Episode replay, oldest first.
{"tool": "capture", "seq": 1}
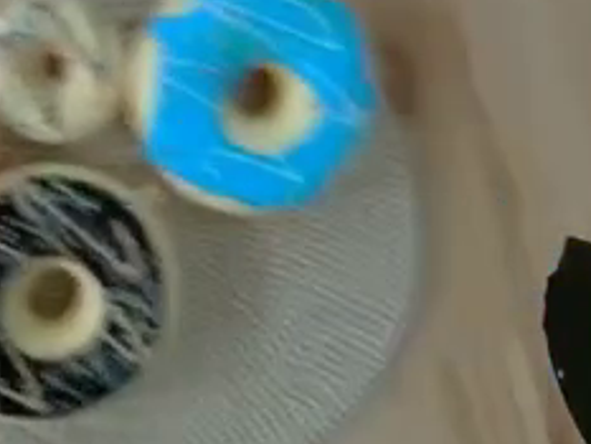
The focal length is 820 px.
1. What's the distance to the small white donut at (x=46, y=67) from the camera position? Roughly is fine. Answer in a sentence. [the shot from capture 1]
The camera depth at the small white donut at (x=46, y=67) is 249 millimetres.
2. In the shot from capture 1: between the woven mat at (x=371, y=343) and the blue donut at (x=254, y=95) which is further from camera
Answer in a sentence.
For the woven mat at (x=371, y=343) versus the blue donut at (x=254, y=95), the deeper object is the woven mat.
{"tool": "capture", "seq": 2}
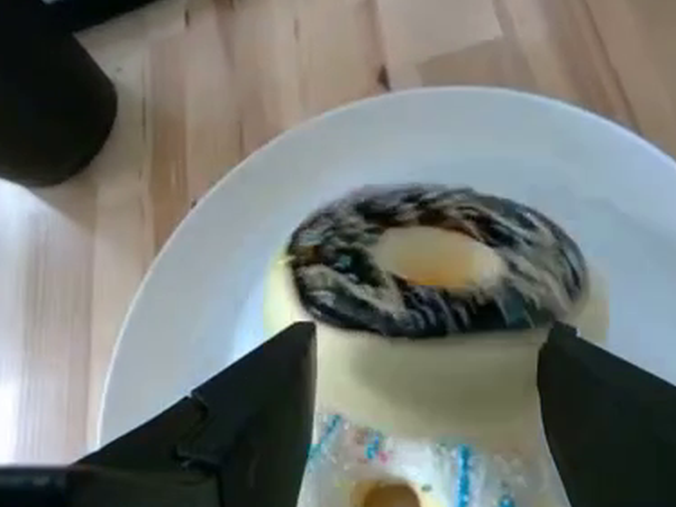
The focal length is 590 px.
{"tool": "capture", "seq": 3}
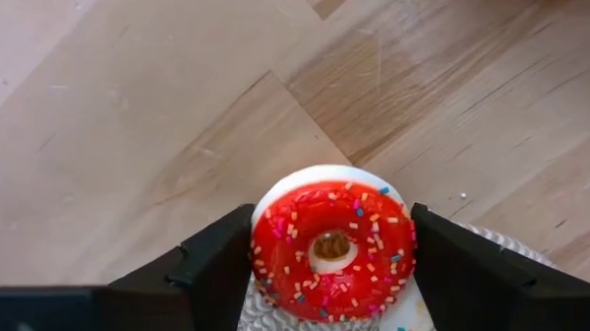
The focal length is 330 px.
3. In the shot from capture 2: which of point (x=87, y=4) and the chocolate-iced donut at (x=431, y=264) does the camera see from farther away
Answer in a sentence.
Checking point (x=87, y=4) against the chocolate-iced donut at (x=431, y=264), the farther from the camera turns out to be point (x=87, y=4).
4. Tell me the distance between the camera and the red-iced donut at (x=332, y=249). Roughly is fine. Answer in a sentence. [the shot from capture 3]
The camera depth at the red-iced donut at (x=332, y=249) is 92 millimetres.
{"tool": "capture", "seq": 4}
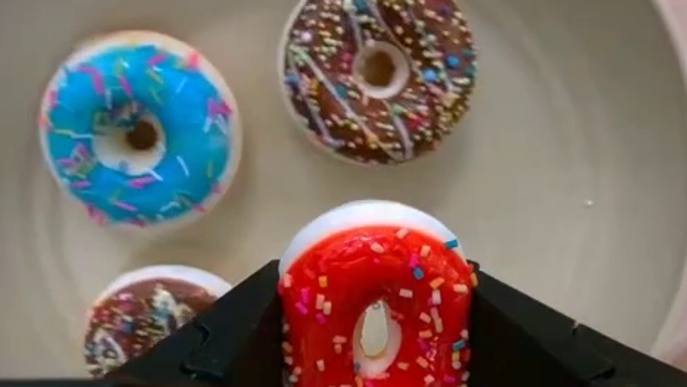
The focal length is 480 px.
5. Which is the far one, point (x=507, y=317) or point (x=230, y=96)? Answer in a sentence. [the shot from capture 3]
Of point (x=507, y=317) and point (x=230, y=96), the one with the larger depth is point (x=230, y=96).
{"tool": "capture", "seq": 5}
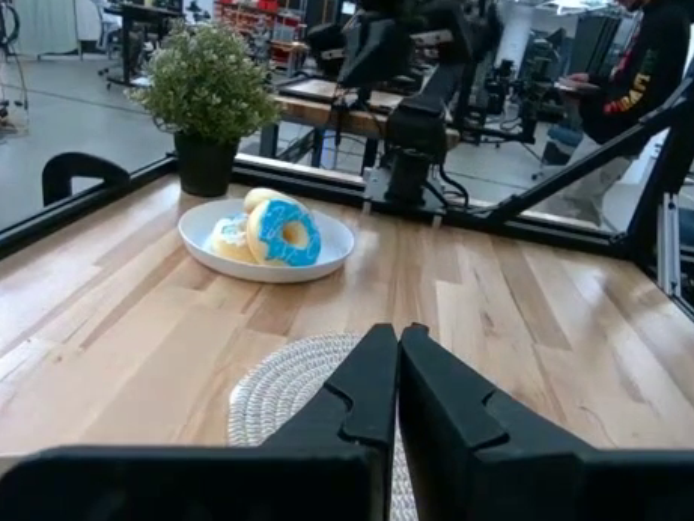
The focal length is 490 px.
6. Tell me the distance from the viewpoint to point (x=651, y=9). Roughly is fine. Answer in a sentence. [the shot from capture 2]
Seen from the camera, point (x=651, y=9) lies at a depth of 186 millimetres.
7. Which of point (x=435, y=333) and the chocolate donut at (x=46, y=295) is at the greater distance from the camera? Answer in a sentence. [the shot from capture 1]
When point (x=435, y=333) and the chocolate donut at (x=46, y=295) are compared by camera distance, the farther is point (x=435, y=333).
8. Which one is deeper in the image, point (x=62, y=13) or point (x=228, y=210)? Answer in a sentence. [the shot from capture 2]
Between point (x=228, y=210) and point (x=62, y=13), the one lying at greater depth is point (x=62, y=13).
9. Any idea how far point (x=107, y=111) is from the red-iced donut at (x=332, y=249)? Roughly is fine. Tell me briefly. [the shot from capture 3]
Straight-line distance, point (x=107, y=111) to the red-iced donut at (x=332, y=249): 81 millimetres.
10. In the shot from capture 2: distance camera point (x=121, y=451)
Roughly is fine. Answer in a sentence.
Point (x=121, y=451) sits 62 millimetres from the camera.
